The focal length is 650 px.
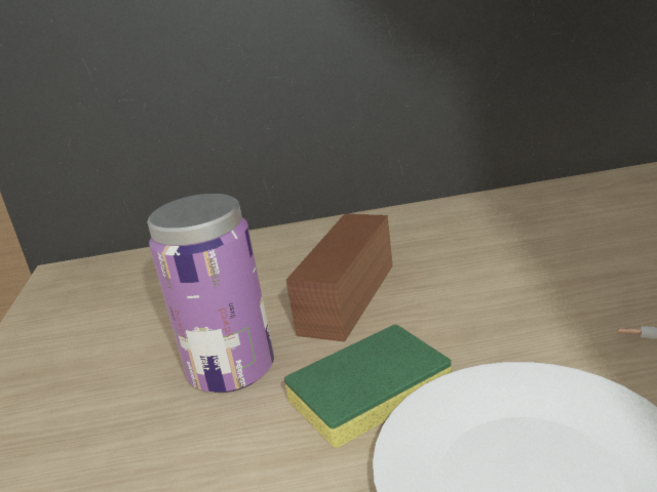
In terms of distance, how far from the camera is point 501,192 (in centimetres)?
86.0

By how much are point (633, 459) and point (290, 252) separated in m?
0.455

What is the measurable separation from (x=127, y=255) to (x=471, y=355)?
47.9 centimetres

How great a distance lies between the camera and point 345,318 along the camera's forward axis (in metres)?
0.591

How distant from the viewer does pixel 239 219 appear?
1.675ft

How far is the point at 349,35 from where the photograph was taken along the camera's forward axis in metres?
0.768

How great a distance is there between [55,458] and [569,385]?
0.391 metres

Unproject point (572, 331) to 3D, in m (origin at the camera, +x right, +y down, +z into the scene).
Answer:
(0.211, 0.074, 0.561)

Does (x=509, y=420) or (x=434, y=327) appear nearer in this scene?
(x=509, y=420)

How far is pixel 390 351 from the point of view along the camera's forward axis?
1.735 feet

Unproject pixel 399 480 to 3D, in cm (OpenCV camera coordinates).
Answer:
(4.6, 15.0, 41.6)

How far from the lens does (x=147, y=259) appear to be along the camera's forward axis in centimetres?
81.5

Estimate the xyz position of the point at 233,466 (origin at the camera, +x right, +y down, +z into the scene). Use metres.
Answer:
(-0.068, 0.159, 0.469)

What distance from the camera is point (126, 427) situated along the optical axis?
52.5 cm

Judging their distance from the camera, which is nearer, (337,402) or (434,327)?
(337,402)

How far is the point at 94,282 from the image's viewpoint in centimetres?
77.6

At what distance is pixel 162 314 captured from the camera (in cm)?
68.5

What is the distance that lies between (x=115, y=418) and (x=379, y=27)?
519 mm

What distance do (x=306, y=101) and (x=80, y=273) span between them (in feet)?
1.143

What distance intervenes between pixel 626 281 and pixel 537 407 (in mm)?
218
